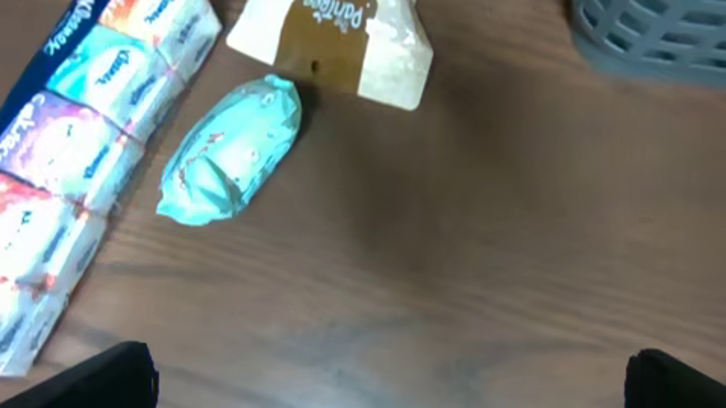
Input: How far in the gripper's pointing direction does the teal packet at <231, 150> lie beyond the fingertips? Roughly is fine.
Output: Roughly 0.21 meters
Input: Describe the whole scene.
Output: A brown wood-grain surface is seen from above, with a strip of colourful plastic-wrapped packets on the left and a small teal wrapped item beside it. A brown and white packet and part of a slotted grey-blue plastic container are at the top edge. Two black gripper fingertips show at the bottom corners, and much of the surface between them is empty.
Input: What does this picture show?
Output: It shows a few wrapped packets and part of a slotted plastic container on a brown wooden surface, with the black tips of a gripper at the bottom corners.
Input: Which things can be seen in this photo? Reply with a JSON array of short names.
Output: ["strip of colourful plastic-wrapped packets", "teal wrapped item", "brown and white packet", "grey-blue plastic basket or container with slots", "brown wooden surface", "two black gripper fingertips"]
Input: Do we move right or left to line up with the teal packet at <231, 150>?
Output: Left
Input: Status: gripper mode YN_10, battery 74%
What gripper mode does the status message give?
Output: The gripper mode is YN_10.
